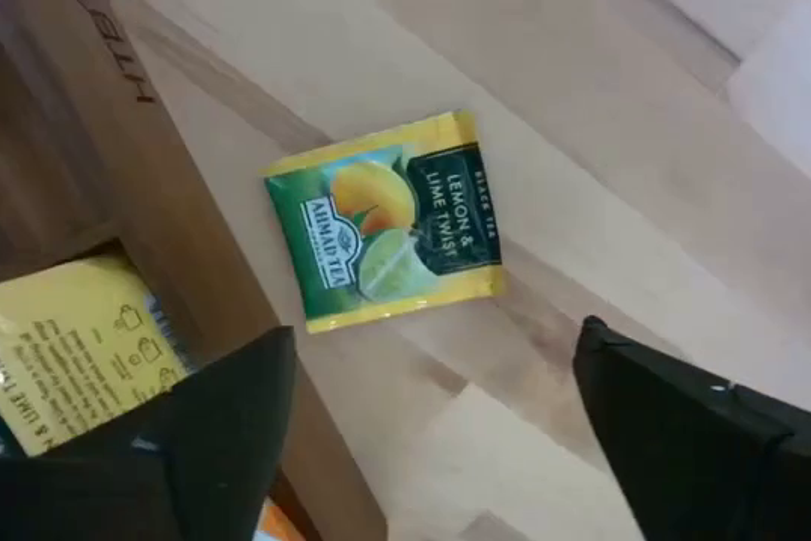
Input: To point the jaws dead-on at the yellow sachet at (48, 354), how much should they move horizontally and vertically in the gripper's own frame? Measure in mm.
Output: Depth aside, aligning with the yellow sachet at (48, 354) needs a move of 95 mm to the left and 5 mm down.
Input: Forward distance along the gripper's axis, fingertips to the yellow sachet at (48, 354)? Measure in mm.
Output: Projected onto the approach axis, the distance from the fingertips to the yellow sachet at (48, 354) comes to 7 mm.
